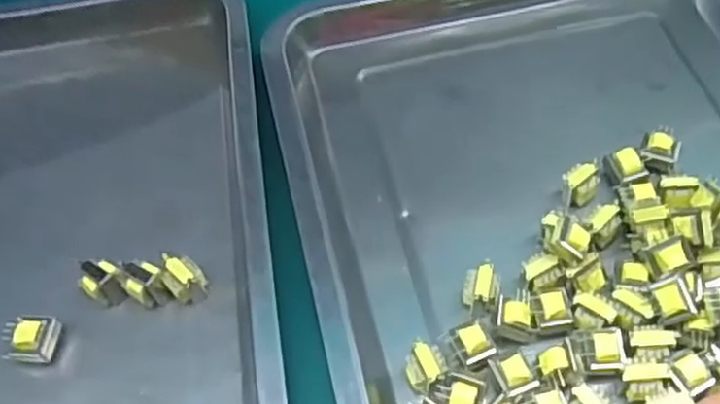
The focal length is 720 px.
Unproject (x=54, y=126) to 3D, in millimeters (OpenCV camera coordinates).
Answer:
(-174, -43, 439)

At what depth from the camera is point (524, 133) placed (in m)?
0.400

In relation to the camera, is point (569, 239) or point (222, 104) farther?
point (222, 104)

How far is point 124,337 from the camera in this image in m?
0.350

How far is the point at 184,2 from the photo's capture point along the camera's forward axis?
0.453 metres

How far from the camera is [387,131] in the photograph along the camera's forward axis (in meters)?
0.405

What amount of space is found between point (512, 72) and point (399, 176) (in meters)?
0.100

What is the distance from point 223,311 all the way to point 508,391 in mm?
139

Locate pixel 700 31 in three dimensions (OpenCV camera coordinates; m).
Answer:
(0.209, -0.105, 0.427)

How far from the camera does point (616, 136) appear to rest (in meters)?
0.392

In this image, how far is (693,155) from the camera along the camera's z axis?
37.7 centimetres

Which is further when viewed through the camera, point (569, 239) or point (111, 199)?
point (111, 199)

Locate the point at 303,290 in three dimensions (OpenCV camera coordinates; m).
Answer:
(-0.025, 0.041, 0.333)

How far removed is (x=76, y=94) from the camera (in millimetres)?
447

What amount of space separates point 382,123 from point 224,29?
113 millimetres

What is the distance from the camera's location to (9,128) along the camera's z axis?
44.0cm

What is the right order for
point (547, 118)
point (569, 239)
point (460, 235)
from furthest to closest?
point (547, 118) > point (460, 235) > point (569, 239)

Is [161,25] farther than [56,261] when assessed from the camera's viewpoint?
Yes

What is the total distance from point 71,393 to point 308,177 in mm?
149

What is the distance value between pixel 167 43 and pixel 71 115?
0.070 m

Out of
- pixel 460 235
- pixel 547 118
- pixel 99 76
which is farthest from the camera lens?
pixel 99 76

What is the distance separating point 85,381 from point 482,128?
23.9cm

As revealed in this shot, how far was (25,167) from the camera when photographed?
0.425 m
